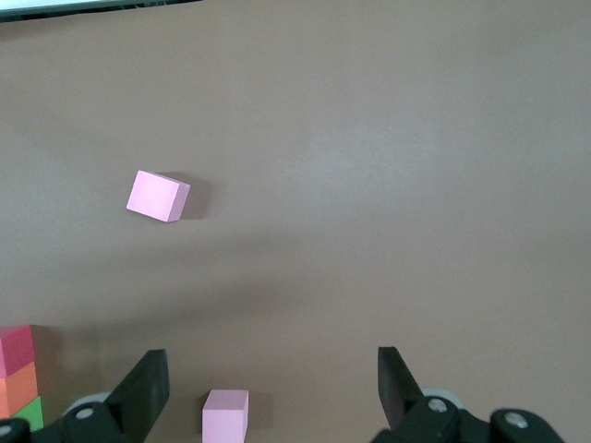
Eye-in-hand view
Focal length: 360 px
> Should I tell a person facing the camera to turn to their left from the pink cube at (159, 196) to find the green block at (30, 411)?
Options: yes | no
no
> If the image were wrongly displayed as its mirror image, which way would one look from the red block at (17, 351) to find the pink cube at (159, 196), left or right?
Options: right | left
left
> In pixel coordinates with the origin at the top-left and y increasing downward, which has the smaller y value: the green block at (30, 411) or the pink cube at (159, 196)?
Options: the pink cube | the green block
the pink cube
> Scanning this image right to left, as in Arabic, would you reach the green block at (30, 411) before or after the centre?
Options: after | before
after
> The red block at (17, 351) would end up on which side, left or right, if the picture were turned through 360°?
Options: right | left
left
